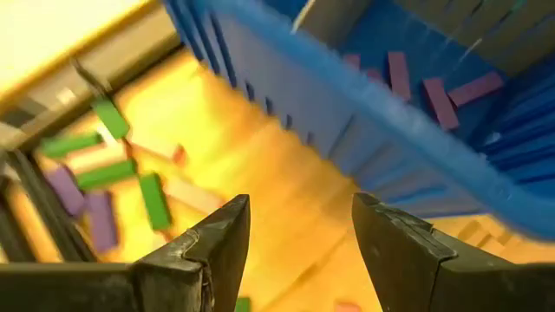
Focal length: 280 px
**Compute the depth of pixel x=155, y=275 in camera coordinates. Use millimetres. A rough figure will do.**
about 38mm

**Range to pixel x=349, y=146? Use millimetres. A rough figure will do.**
about 256mm

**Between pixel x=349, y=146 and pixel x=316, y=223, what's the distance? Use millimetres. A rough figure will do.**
about 132mm

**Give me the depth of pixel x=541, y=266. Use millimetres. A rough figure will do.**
about 38mm

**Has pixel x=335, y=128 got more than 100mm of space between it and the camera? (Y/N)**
Y

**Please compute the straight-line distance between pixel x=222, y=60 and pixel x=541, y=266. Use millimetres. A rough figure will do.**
about 283mm

